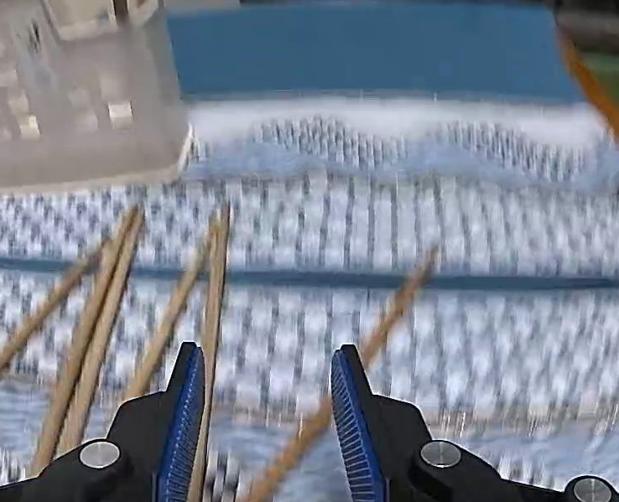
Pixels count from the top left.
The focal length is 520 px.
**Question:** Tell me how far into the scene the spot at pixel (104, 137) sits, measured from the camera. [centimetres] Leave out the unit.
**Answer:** 28.6

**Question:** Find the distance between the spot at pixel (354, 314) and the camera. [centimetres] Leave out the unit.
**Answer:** 23.9

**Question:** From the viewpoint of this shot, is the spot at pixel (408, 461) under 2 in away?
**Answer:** No.

